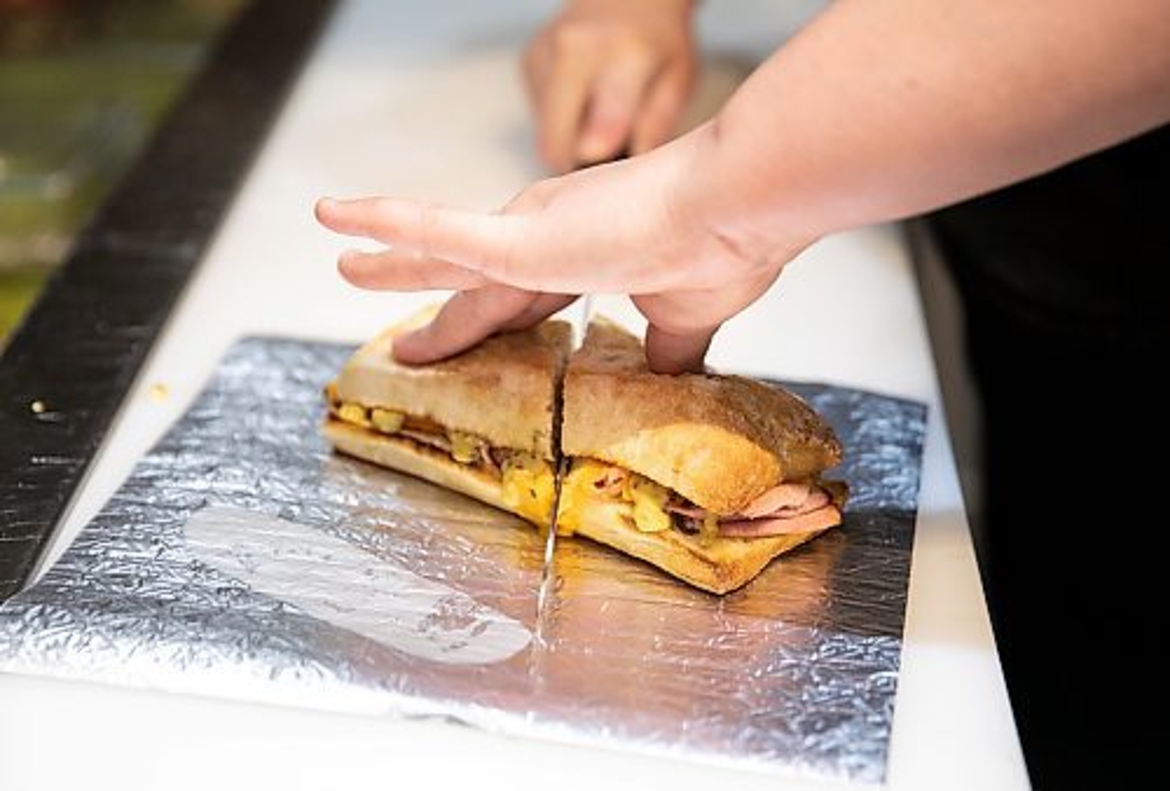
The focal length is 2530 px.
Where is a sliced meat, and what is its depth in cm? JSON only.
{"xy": [780, 525], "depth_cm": 91.7}
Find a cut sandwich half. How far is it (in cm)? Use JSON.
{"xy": [691, 464], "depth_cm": 90.0}
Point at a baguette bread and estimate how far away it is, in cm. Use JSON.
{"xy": [689, 424], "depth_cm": 91.0}
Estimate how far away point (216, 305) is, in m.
1.11
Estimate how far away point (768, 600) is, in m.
0.90
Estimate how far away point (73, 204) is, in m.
1.23
